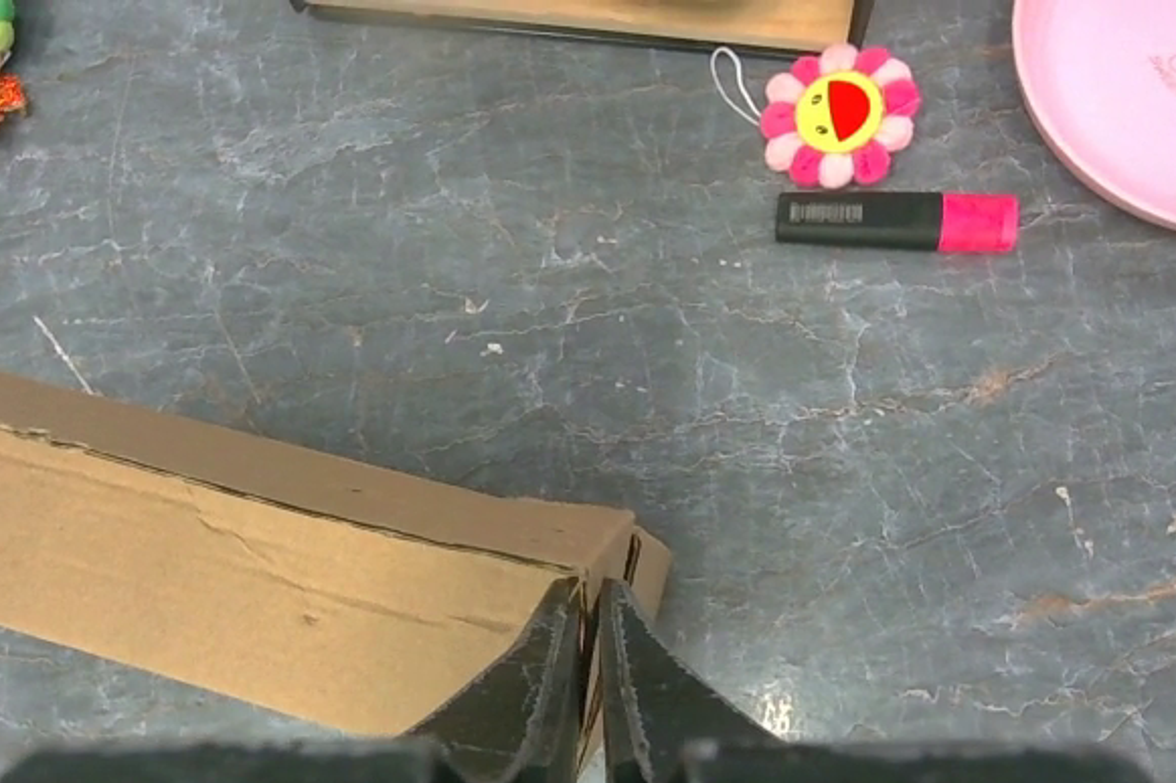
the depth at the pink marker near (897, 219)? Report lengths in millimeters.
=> 356
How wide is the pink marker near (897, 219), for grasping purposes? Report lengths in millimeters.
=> 25
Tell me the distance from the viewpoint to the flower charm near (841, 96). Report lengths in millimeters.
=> 365
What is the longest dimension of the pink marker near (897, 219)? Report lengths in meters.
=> 0.106
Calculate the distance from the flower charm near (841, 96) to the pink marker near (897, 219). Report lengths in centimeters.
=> 6.5
